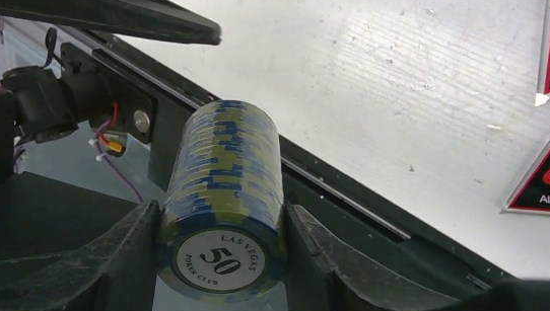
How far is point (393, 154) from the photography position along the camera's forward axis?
1.256ft

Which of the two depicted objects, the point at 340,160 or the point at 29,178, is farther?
the point at 340,160

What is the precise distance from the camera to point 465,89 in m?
0.334

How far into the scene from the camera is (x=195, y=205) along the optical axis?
121mm

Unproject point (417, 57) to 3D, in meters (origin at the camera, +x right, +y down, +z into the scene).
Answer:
(0.107, -0.075, 0.346)

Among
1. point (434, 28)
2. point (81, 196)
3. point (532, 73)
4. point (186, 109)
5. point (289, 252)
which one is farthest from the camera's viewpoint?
point (186, 109)

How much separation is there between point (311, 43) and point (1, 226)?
0.302 m

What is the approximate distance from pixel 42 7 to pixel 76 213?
0.085 metres

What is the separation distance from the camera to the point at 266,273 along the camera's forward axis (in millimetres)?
129

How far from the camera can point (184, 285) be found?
0.131 m

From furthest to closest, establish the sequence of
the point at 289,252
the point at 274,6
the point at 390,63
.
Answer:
1. the point at 274,6
2. the point at 390,63
3. the point at 289,252

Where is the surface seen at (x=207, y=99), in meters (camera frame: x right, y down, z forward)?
(-0.077, -0.063, 0.490)

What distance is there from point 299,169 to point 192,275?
1.062 ft

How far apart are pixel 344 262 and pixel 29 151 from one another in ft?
2.810

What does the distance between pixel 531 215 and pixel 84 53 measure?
540 millimetres

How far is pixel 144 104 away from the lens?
54.0cm

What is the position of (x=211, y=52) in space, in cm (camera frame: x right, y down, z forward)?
(-6.8, -10.9, 46.2)

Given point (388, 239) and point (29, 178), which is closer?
point (29, 178)

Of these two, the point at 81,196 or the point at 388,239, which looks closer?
the point at 81,196

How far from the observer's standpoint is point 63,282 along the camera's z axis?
75 mm

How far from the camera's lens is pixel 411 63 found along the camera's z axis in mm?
349

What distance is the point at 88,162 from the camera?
0.683 meters

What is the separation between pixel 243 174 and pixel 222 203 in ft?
0.051
